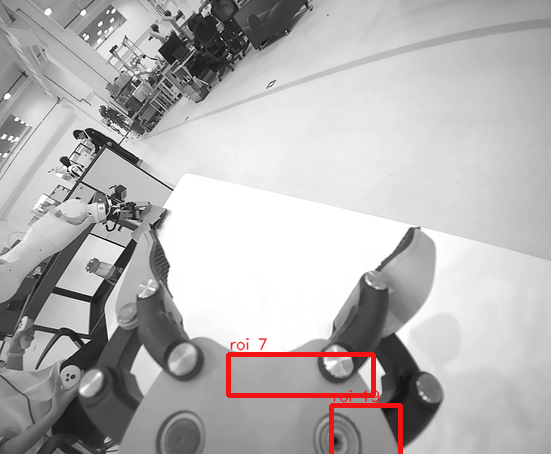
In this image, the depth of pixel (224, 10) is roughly 2.55 m.
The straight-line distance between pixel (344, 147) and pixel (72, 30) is 6.42 m.
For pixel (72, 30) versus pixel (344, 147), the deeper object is pixel (72, 30).
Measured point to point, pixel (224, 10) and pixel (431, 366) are 3.77 m apart.
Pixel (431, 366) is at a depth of 0.17 m.
